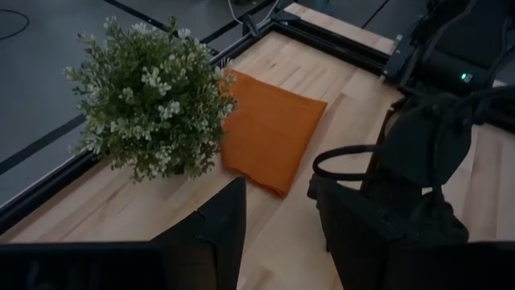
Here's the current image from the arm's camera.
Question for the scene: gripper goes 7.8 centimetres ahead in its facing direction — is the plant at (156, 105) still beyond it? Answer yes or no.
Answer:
Yes
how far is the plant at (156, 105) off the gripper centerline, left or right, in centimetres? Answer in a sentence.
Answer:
Centering the tool tip on the plant at (156, 105) calls for a sideways translation of 11.6 centimetres to the left.
